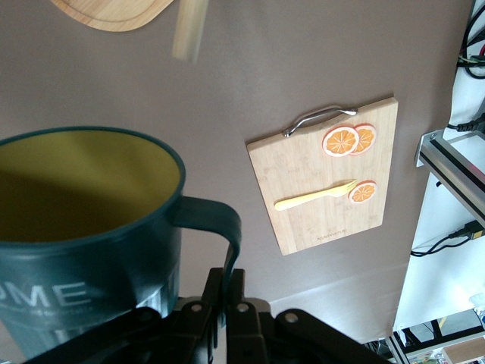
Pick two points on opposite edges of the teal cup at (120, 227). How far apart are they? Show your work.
Actual size ~ 8.2 cm
Edge pixels: (120, 129), (120, 314)
Size in pixels = 314 - 129 = 185 px
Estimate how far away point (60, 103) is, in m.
0.363
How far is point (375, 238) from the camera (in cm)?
73.9
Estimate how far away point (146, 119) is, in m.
0.400
